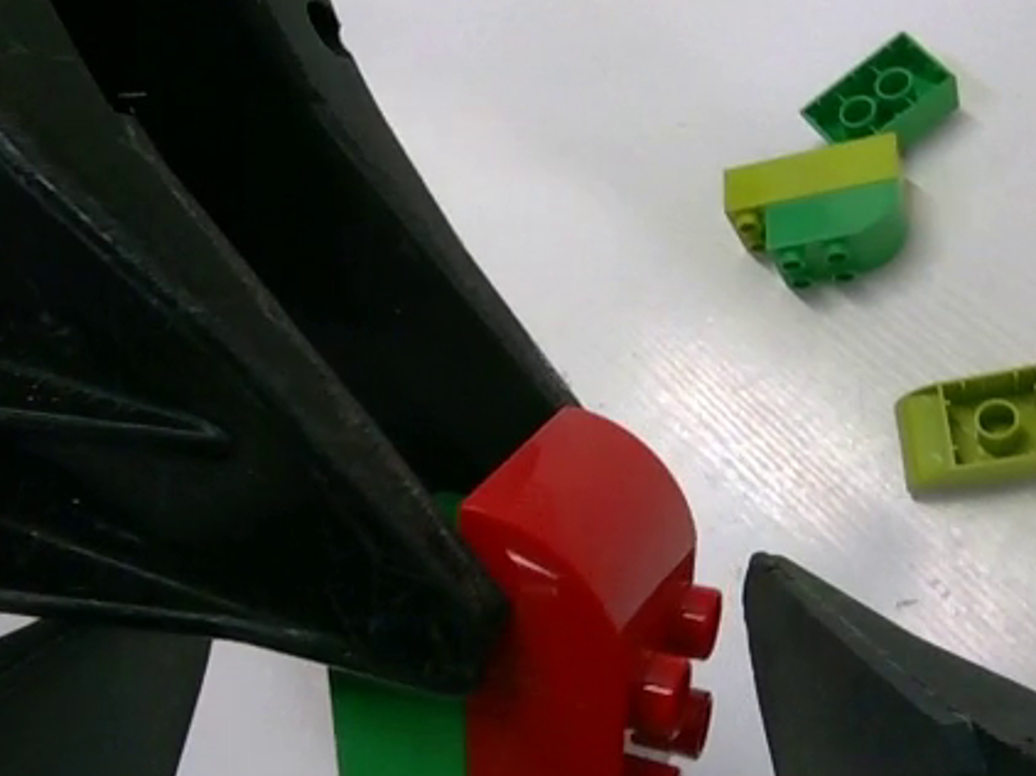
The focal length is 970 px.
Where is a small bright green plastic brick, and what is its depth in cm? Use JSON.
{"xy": [985, 428], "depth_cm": 31.9}
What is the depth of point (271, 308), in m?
0.100
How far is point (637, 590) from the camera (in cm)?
10.7
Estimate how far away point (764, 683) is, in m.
0.139
